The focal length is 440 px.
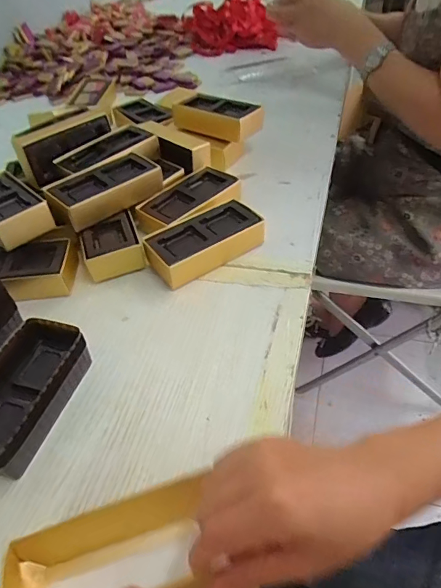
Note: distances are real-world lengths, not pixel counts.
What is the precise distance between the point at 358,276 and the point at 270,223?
0.406m

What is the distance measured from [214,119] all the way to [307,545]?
50.0 cm

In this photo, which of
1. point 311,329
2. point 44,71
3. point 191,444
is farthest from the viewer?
point 311,329

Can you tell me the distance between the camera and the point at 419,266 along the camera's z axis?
30.64 inches

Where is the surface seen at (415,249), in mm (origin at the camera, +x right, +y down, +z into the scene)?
(336, -77, 756)

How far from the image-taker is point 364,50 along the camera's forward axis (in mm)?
682

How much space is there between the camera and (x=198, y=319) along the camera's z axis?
40.0 cm

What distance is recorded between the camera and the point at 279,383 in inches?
13.75

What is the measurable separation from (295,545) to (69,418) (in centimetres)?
20.9

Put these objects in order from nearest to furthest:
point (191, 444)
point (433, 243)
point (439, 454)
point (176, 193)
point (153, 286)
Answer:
point (439, 454), point (191, 444), point (153, 286), point (176, 193), point (433, 243)

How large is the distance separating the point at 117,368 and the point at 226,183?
0.253m

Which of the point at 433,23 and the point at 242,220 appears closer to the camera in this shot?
the point at 242,220

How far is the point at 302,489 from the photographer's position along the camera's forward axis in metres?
0.214

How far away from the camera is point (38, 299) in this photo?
1.435ft

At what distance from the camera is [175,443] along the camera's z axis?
1.066ft

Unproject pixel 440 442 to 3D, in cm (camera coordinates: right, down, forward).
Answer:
(13.3, 8.9, 26.4)

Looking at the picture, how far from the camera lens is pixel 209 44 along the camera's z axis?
94.5 centimetres

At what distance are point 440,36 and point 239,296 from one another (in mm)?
513

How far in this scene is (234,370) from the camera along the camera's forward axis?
36.3 cm

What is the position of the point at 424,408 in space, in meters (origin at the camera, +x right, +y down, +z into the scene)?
(0.520, 0.292, 1.118)

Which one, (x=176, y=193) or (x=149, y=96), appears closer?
(x=176, y=193)

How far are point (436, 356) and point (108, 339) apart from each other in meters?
1.050

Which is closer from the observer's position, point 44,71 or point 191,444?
point 191,444
